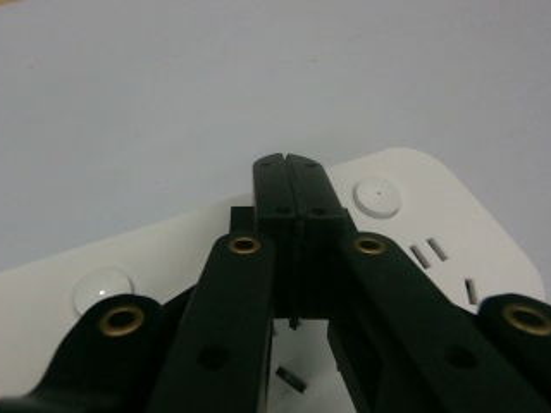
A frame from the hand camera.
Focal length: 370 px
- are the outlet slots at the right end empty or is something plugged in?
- empty, nothing plugged in
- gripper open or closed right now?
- The gripper is closed, with its fingertips together.
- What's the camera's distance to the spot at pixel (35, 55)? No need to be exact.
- Approx. 8 inches
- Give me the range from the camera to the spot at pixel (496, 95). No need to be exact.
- Approx. 8 inches
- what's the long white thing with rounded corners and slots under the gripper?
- a power strip
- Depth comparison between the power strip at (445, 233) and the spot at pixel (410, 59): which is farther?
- The spot at pixel (410, 59)
